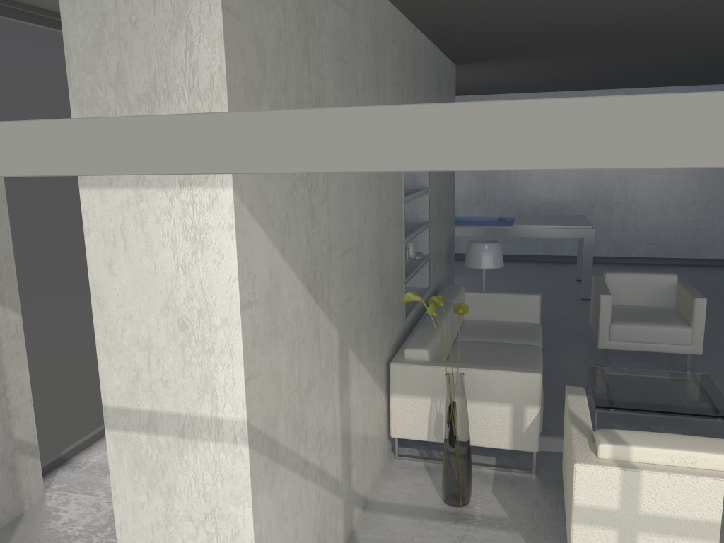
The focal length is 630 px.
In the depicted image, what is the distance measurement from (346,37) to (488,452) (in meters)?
2.40

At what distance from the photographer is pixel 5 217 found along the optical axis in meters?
2.96

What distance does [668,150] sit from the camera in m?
0.42

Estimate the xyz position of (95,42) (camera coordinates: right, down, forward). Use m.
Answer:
(-0.72, -0.62, 1.69)

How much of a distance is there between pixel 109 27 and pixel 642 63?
5.70 metres

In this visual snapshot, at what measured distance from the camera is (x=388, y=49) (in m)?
3.30

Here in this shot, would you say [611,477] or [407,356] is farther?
[407,356]

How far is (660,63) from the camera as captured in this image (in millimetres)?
6140

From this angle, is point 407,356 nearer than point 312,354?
No

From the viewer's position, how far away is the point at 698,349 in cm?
474

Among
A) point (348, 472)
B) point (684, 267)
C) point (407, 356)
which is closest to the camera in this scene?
point (348, 472)

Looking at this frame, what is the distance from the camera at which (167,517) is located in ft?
6.35

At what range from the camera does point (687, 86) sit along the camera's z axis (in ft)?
28.1

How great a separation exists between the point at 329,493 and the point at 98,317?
1220 millimetres

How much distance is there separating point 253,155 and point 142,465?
1682 millimetres

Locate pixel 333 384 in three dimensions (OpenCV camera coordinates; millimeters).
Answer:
(-117, 461, 2561)

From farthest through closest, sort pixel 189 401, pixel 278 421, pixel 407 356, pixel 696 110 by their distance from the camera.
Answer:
pixel 407 356 → pixel 278 421 → pixel 189 401 → pixel 696 110

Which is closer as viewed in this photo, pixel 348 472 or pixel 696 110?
pixel 696 110

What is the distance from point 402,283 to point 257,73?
2.22 meters

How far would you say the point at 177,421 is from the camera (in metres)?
1.86

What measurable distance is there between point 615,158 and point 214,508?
1761 millimetres

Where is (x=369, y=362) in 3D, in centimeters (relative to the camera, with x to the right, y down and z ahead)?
(4, 45, 312)

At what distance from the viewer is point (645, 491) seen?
7.37 ft
